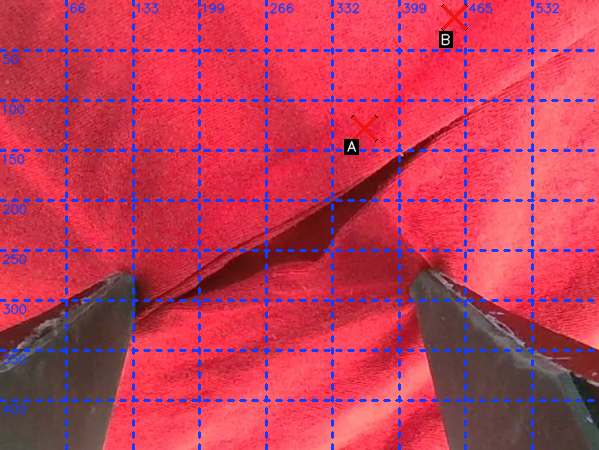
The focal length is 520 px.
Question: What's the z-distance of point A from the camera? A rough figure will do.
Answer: 0.12 metres.

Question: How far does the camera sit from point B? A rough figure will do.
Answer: 0.11 metres.

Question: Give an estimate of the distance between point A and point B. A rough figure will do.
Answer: 0.03 metres.

